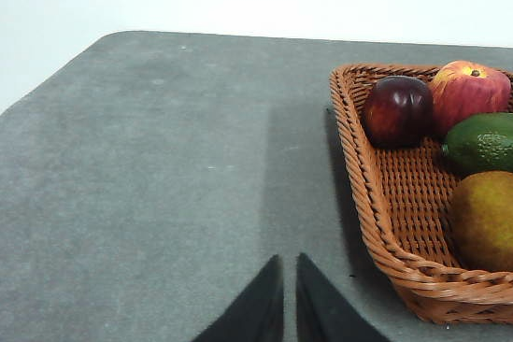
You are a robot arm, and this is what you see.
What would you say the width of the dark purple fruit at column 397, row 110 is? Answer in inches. 2.4
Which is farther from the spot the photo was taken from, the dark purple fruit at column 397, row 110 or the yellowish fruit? dark purple fruit
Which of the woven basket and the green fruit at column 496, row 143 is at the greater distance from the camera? green fruit
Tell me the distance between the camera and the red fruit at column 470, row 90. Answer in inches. 14.4
